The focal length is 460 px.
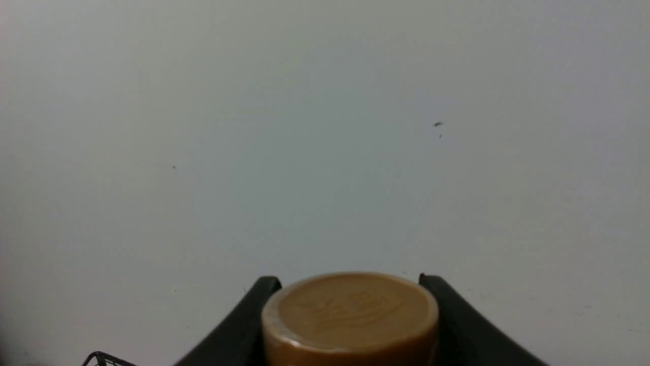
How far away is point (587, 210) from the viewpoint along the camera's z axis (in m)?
0.277

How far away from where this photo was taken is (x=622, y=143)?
256 mm

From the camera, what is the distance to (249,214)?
0.427 meters

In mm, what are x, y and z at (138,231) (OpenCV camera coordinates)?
(-217, 44, 511)

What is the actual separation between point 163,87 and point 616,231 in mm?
368

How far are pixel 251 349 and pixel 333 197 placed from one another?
28.9cm

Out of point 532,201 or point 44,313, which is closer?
point 532,201

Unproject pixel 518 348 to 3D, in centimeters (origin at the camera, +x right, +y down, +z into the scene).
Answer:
(3.2, 2.8, 8.1)

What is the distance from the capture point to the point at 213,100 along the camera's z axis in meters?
0.392

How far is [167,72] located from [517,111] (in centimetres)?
29.1

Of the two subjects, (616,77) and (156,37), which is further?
(156,37)

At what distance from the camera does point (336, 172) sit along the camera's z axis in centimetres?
35.9

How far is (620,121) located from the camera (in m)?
0.252

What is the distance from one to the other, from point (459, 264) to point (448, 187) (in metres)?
0.059

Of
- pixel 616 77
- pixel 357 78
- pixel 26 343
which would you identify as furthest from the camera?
pixel 26 343

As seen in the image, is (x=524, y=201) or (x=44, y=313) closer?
(x=524, y=201)

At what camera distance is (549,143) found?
0.274 meters

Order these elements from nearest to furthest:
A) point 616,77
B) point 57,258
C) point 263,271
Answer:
point 616,77 → point 263,271 → point 57,258

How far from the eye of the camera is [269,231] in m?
0.422

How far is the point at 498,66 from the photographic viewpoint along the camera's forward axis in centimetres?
27.2

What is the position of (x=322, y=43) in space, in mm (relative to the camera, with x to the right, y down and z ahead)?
(-8, -103, 322)

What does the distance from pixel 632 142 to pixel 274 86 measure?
23.9cm

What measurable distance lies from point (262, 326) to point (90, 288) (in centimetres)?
61.2
